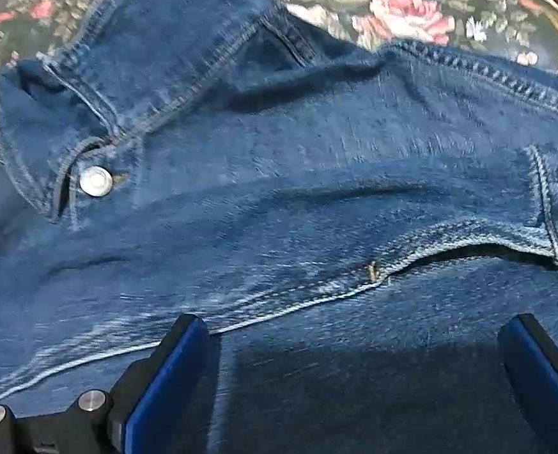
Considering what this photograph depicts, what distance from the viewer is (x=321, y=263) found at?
138 mm

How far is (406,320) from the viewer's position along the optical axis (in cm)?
12.0

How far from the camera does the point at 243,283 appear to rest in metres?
0.145

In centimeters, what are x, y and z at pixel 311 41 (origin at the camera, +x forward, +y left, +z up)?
(18.1, -1.3, 9.2)

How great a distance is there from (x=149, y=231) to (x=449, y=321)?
12.8cm

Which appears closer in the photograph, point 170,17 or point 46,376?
point 46,376

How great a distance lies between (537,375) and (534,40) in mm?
199

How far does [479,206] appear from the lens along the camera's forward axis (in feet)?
0.413

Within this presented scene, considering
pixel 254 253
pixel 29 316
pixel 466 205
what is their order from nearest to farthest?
1. pixel 466 205
2. pixel 254 253
3. pixel 29 316

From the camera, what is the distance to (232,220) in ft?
0.527

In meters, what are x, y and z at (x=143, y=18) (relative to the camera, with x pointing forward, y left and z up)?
(0.177, 0.076, 0.106)

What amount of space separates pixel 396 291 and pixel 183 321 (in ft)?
0.228

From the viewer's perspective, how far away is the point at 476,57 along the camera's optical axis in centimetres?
16.7

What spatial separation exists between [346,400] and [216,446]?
0.047m

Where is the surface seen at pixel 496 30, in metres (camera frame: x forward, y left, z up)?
(0.185, -0.124, 0.117)

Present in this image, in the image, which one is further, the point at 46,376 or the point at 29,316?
the point at 29,316

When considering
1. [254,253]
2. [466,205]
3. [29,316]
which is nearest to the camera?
[466,205]

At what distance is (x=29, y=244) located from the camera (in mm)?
195

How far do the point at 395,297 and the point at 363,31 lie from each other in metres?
0.150

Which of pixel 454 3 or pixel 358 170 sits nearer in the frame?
pixel 358 170

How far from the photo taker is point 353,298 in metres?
0.130

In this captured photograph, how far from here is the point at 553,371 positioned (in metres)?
0.068

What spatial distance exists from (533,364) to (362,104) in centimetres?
13.6
